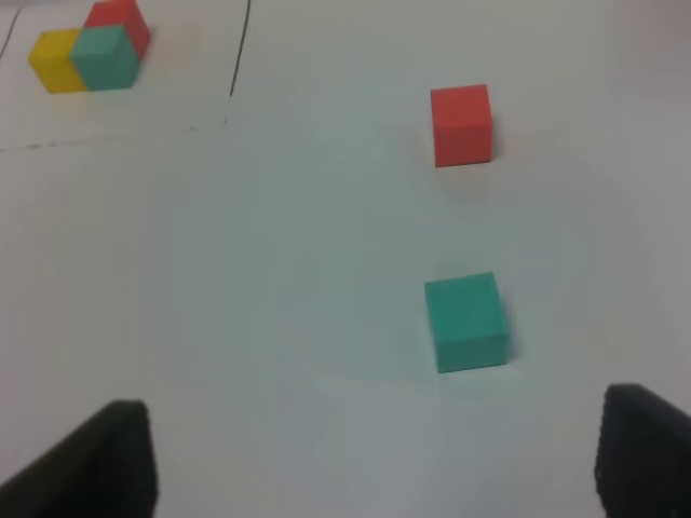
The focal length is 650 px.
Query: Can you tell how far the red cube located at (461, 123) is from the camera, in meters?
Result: 0.453 meters
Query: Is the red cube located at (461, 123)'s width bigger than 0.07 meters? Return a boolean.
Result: false
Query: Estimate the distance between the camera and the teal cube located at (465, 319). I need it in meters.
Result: 0.366 meters
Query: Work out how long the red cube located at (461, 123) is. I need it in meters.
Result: 0.056 meters
